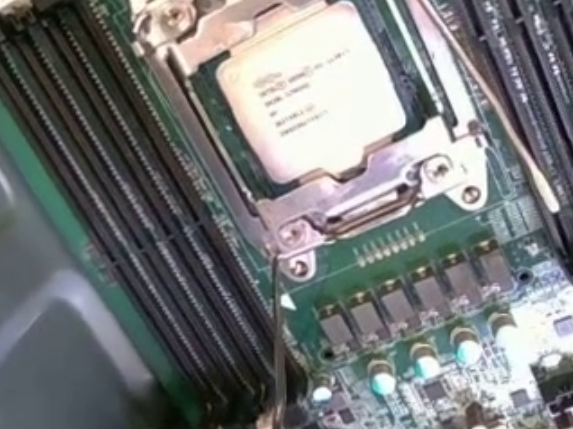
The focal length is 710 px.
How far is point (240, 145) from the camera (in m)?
0.207
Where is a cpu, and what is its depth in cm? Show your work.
Pixel: (312, 103)
Opposite edges: (278, 26), (349, 168)
Size in the image = sqrt((349 - 278)^2 + (168 - 26)^2) = 159 px
True size: about 4.3 cm
Distance from the camera = focal length * true size / size in the image = 710 * 4.3 / 159 = 19.2 cm
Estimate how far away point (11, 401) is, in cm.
17.8
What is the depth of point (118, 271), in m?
0.223
